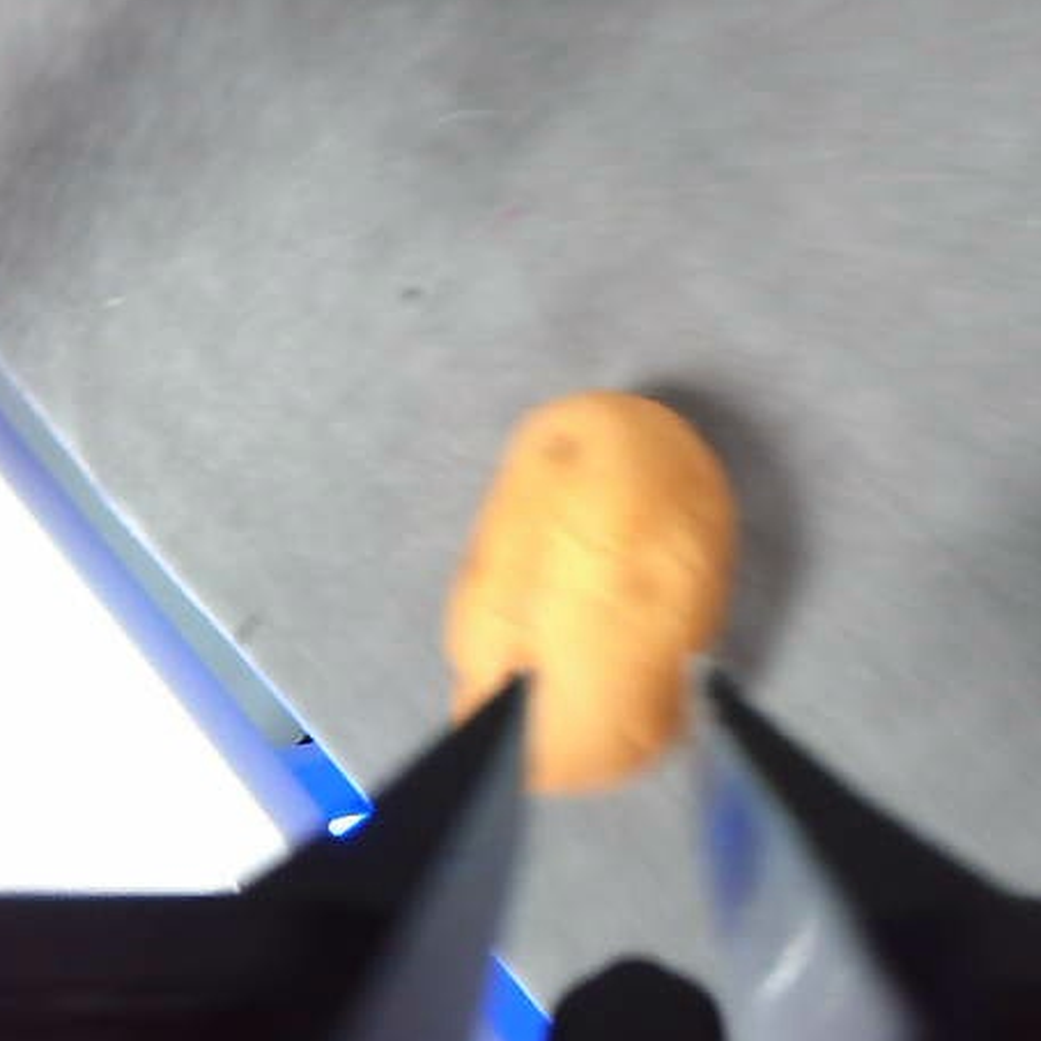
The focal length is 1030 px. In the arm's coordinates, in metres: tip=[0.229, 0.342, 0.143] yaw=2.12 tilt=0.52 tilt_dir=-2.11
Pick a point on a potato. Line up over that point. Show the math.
Potato: pixel (594, 577)
Going straight down, the gripper lands at: (751, 643)
Gap right in the image: about -0.027 m
Gap up in the image: about 0.015 m
Image right, in the arm's axes = (cos(yaw), sin(yaw)) = (cos(2.12), sin(2.12)) = (-0.522, 0.853)
Image up, in the arm's axes = (-sin(yaw), cos(yaw)) = (-0.853, -0.522)
Move = gap right * image right + gap up * image up = -0.027 * (-0.522, 0.853) + 0.015 * (-0.853, -0.522) = (0.001, -0.031) m
New position = tip + move = (0.229, 0.342) + (0.001, -0.031) = (0.230, 0.311) m
Distance to move = sqrt(0.001^2 + (-0.031)^2) = 0.031 m
Already lined up (within 0.02 m)? 0.031 >= 0.02, so no
